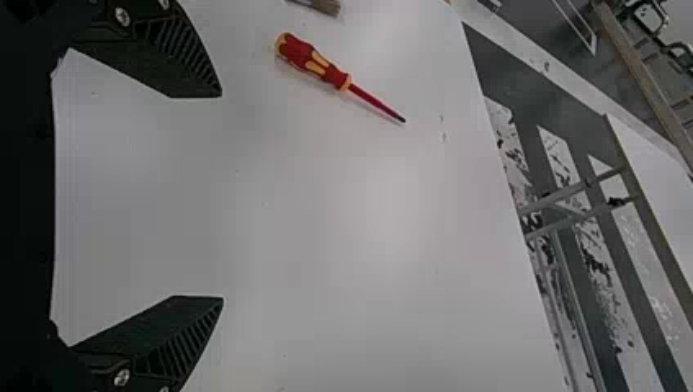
I need to know if the surface at (113, 206) is closer than 1.5 ft to the camera. True or false? True
I need to know if the surface at (500, 133) is closer than 20 ft to the camera. True or false? True
I need to know if the surface at (411, 247) is closer than 0.58 ft to the camera. True or false? False
I need to know if the surface at (478, 22) is closer than 20 ft to the camera. True or false? True
I need to know if the surface at (577, 245) is closer than 10 ft to the camera. True or false? True
